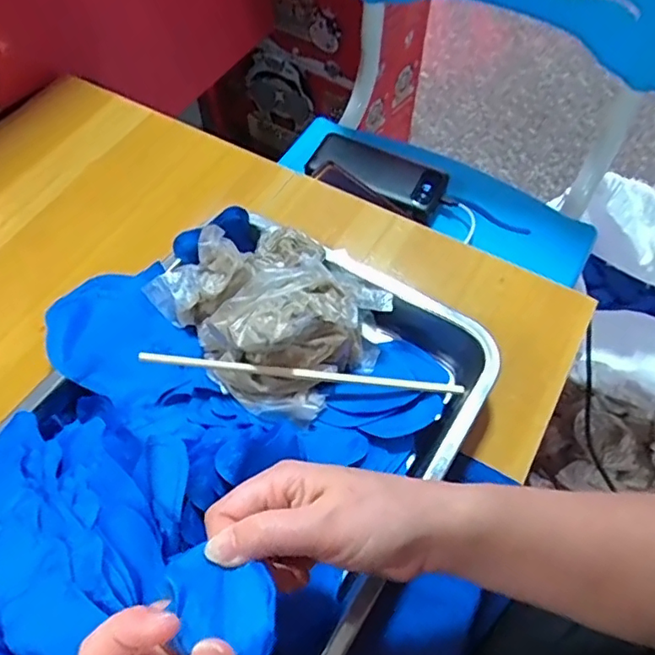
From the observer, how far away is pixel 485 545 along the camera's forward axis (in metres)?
0.283

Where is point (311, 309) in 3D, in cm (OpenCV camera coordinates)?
(-1.1, -1.3, 41.1)

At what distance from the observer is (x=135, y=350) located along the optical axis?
0.436 m

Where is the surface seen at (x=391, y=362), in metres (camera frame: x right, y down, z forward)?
(0.050, 0.028, 0.457)

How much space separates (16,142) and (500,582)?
0.672 m

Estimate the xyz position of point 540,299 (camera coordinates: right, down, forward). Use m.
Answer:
(0.191, -0.025, 0.523)

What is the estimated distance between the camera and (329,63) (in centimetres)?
126.7

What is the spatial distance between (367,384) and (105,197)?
1.204ft

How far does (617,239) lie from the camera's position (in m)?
0.983

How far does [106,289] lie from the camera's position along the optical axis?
458 millimetres

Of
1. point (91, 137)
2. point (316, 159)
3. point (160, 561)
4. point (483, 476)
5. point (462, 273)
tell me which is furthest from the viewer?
point (316, 159)

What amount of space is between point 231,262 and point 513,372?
0.800ft

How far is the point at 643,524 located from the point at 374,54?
29.28 inches

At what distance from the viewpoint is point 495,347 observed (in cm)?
43.3

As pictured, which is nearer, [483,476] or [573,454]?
[483,476]

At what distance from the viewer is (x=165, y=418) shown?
1.306 ft

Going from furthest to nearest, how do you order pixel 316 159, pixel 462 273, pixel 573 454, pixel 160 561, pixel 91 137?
1. pixel 573 454
2. pixel 316 159
3. pixel 91 137
4. pixel 462 273
5. pixel 160 561

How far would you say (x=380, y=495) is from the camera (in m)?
0.270

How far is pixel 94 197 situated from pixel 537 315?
0.454m

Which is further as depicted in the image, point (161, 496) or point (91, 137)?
point (91, 137)

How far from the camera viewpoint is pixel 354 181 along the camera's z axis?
0.716m

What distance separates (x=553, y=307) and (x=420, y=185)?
282 millimetres
